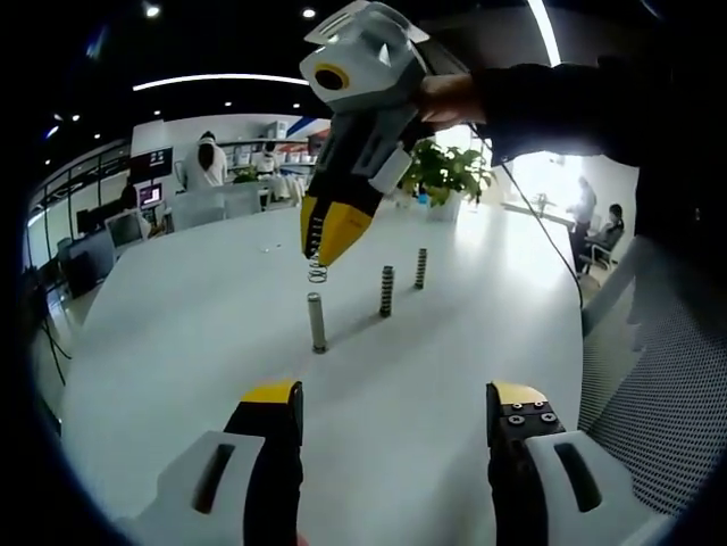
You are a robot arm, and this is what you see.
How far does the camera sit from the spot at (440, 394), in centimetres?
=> 17.7cm
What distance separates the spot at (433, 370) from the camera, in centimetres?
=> 20.4cm
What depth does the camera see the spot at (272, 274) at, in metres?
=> 0.374m
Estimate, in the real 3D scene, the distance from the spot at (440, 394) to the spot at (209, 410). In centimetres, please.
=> 18.8cm
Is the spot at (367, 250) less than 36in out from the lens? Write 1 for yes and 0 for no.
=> 1
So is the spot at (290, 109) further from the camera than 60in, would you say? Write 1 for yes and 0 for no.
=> 1
